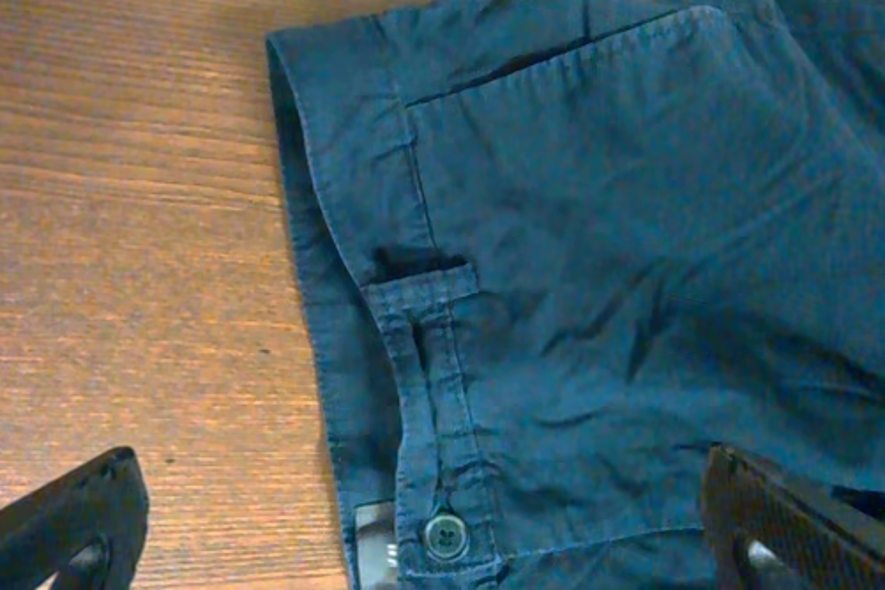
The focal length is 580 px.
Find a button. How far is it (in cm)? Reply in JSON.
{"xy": [442, 534], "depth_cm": 21.8}
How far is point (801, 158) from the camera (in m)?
0.254
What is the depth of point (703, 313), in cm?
24.4
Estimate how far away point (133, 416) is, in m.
0.213
